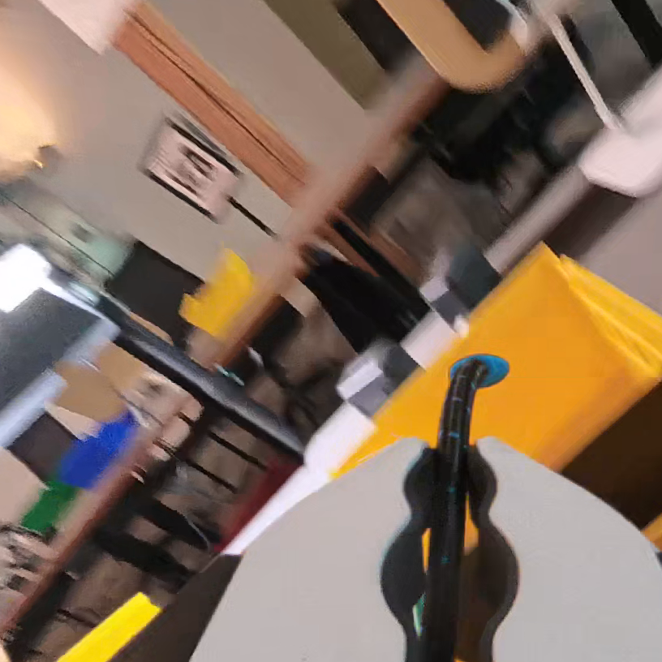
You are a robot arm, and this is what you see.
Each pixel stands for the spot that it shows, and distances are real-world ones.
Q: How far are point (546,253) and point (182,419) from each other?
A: 6.0 feet
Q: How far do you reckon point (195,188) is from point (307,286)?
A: 3.4 feet
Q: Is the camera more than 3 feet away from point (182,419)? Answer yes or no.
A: yes
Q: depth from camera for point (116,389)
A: 6.9 feet
